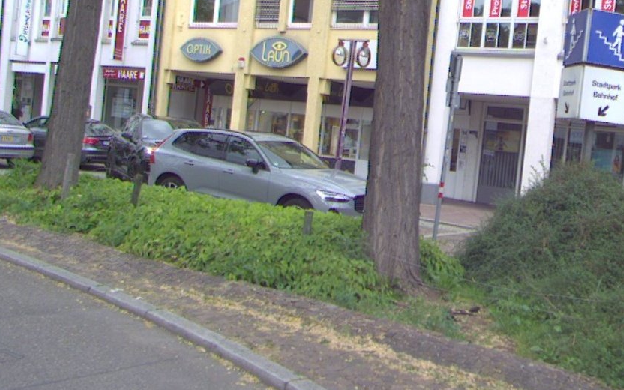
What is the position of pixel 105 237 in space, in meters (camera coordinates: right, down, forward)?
(-2.16, 0.43, 8.55)

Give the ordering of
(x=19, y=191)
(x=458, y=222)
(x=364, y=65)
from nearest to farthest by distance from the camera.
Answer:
(x=19, y=191)
(x=458, y=222)
(x=364, y=65)

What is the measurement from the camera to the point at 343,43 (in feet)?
64.2

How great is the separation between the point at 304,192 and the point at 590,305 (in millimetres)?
6692

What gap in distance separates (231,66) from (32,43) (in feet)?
38.4

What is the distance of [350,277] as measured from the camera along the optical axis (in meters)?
6.66

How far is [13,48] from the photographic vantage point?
3412 centimetres

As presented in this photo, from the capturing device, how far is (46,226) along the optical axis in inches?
358

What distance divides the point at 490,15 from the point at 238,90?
928 cm

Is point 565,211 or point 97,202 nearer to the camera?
point 565,211

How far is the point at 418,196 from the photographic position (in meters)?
7.32

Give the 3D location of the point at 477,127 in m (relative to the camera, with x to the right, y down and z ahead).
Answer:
(5.03, -1.96, 22.08)

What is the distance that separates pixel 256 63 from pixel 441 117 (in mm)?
7504

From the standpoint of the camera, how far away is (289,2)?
23.8 meters

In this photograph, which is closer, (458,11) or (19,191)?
(19,191)

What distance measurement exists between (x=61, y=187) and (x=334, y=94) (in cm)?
1372

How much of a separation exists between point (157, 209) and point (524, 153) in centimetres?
1454

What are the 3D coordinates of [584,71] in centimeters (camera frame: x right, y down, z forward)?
(367, -160, 949)

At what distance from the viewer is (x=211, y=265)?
7.14 meters

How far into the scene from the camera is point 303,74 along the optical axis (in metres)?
23.5

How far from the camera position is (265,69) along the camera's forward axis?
2452cm

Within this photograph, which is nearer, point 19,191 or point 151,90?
point 19,191

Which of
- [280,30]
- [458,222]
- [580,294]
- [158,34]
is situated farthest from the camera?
[158,34]
